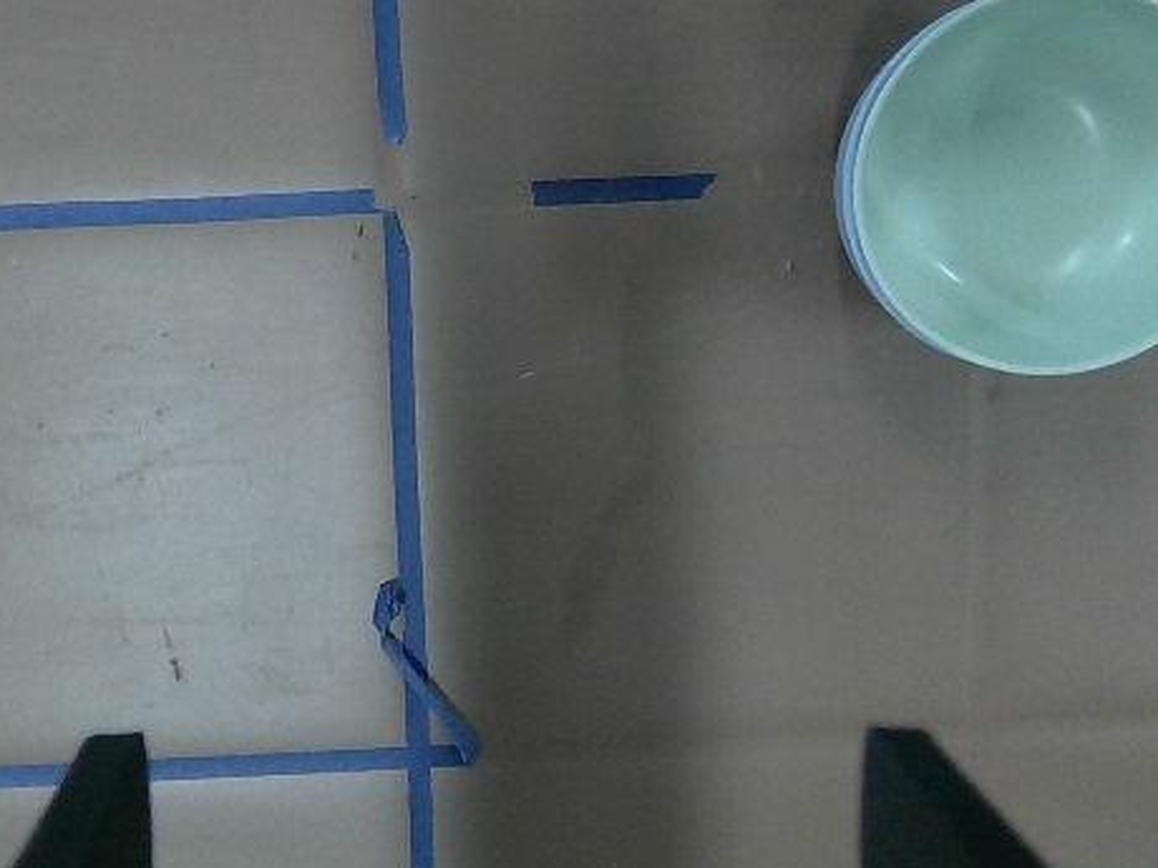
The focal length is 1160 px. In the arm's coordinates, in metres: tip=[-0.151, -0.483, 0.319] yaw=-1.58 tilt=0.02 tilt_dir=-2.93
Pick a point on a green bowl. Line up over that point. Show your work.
Green bowl: at (1028, 169)
Going straight down, the gripper lands at: (449, 367)
Gap right in the image ≈ 0.231 m
Gap up in the image ≈ 0.078 m
Image right, in the arm's axes = (cos(yaw), sin(yaw)) = (cos(-1.58), sin(-1.58)) = (-0.009, -1.000)
Image up, in the arm's axes = (-sin(yaw), cos(yaw)) = (1.000, -0.009)
Move = gap right · image right + gap up · image up = 0.231 · (-0.009, -1.000) + 0.078 · (1.000, -0.009) = (0.076, -0.232) m
Goal = tip + move = (-0.151, -0.483) + (0.076, -0.232) = (-0.075, -0.715) m
Distance to move = √(0.076² + (-0.232)²) = 0.244 m
Lined up already (within 0.02 m)? 0.244 ≥ 0.02, so no
